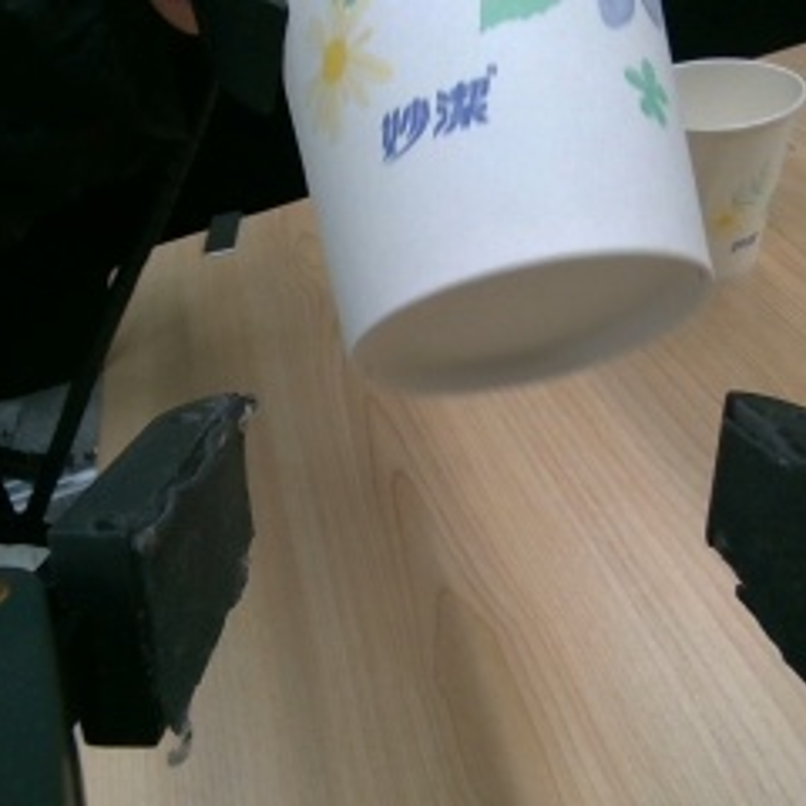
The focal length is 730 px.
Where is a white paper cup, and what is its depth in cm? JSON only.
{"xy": [488, 129], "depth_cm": 9.4}
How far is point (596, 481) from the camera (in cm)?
26.7
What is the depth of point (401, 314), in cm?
9.9
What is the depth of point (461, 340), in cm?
11.1
